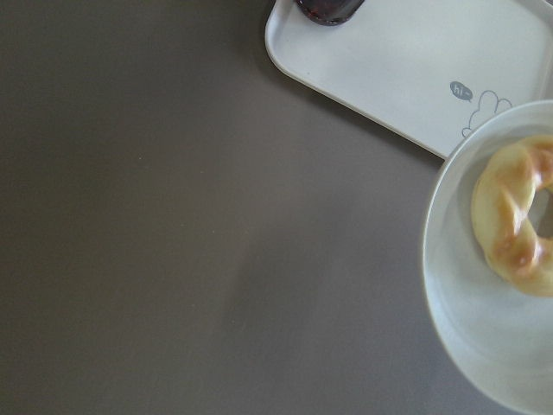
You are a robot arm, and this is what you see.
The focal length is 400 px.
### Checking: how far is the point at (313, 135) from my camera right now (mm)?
358 mm.

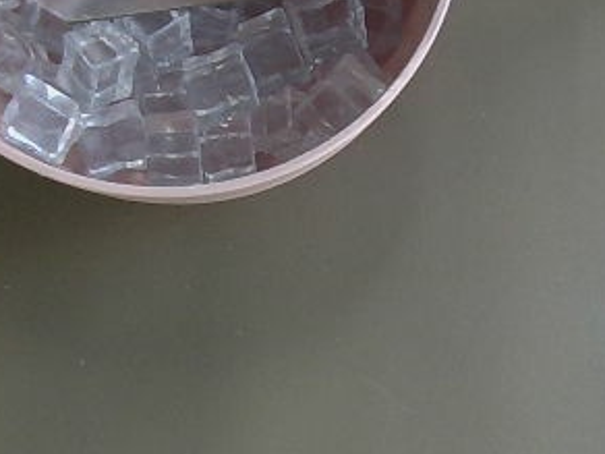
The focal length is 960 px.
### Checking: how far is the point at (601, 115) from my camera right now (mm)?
420 mm.

